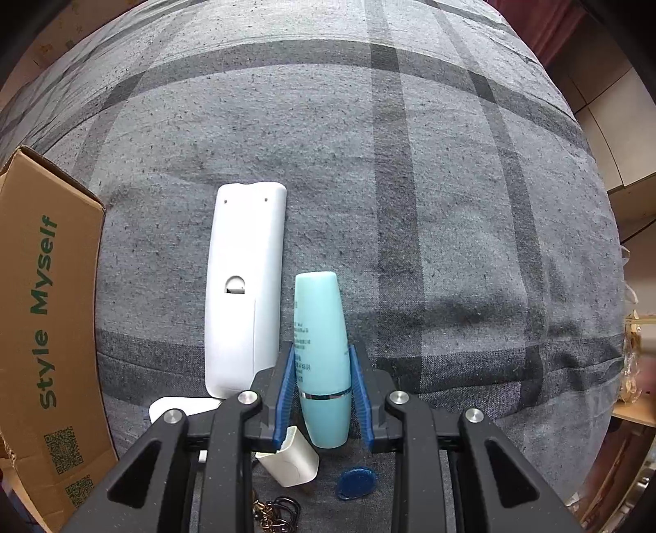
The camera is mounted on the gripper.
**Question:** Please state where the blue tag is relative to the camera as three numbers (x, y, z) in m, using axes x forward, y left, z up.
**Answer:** (0.127, -0.019, -0.131)

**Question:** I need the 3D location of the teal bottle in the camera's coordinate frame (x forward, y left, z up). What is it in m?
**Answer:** (0.105, 0.001, -0.018)

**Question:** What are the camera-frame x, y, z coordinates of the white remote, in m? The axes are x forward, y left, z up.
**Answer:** (0.133, 0.043, -0.002)

